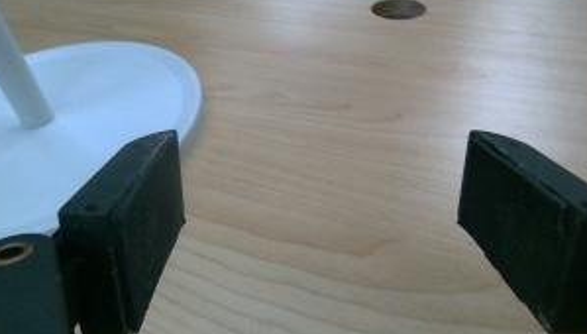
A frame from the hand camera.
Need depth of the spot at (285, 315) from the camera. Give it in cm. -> The range from the camera to the spot at (285, 315) is 17.3 centimetres.
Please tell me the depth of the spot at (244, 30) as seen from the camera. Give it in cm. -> From the lens, the spot at (244, 30) is about 36.9 centimetres away.
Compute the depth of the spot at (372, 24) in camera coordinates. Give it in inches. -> The camera sees the spot at (372, 24) at a depth of 14.2 inches.
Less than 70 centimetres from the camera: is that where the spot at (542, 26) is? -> Yes.
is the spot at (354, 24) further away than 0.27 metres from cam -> Yes.
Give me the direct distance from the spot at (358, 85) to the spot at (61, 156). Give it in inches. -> In the real scene, the spot at (358, 85) and the spot at (61, 156) are separated by 7.5 inches, point to point.
